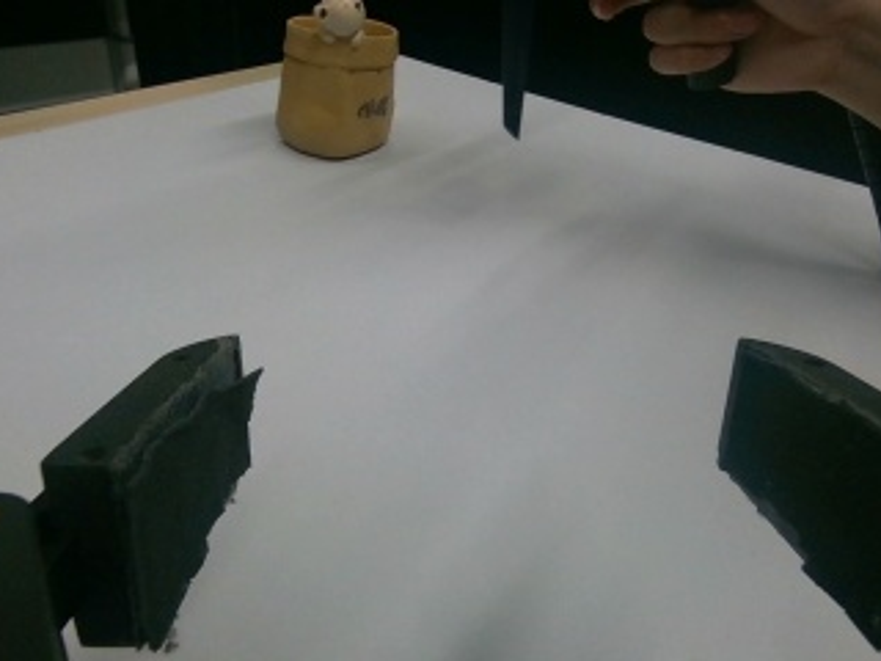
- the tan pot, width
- 7.3 centimeters
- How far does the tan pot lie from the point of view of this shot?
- 38.5 centimeters
